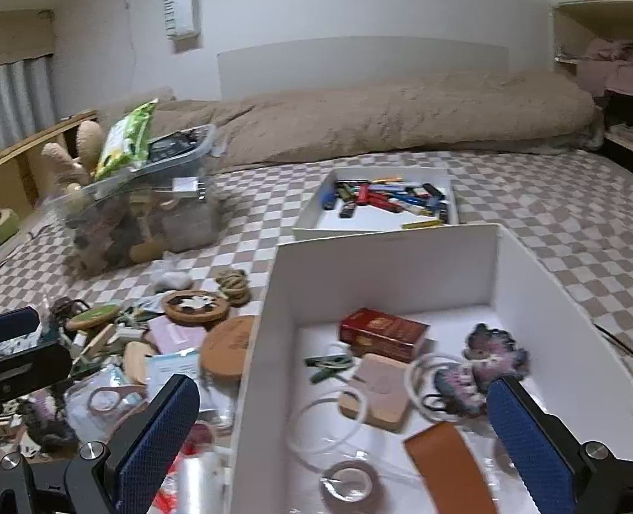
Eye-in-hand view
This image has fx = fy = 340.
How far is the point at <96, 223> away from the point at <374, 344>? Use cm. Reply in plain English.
Measured point to point, the point at <96, 223> and the point at <374, 344> are 58.4 cm apart.
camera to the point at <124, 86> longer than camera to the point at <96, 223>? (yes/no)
yes
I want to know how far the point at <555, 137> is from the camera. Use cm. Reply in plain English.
The point at <555, 137> lies at roughly 87.2 cm from the camera.
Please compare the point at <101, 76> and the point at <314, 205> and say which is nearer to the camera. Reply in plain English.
Of the point at <101, 76> and the point at <314, 205>, the one in front from the camera's view is the point at <314, 205>.
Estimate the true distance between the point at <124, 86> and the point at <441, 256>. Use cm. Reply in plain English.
Measured in 3D, the distance from the point at <124, 86> to the point at <441, 256> is 148.6 cm.
